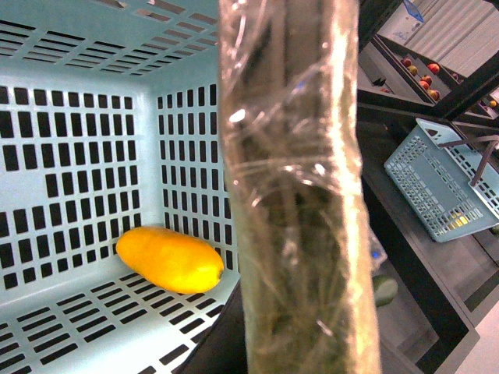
Query: Ignore everything else; how wide is the mango located at x=169, y=259? (in millimetres) No need to be exact.
Result: 53 millimetres
Query: What distance separates the mango located at x=169, y=259 from the camera? (in millimetres) No need to be exact.
Result: 284 millimetres
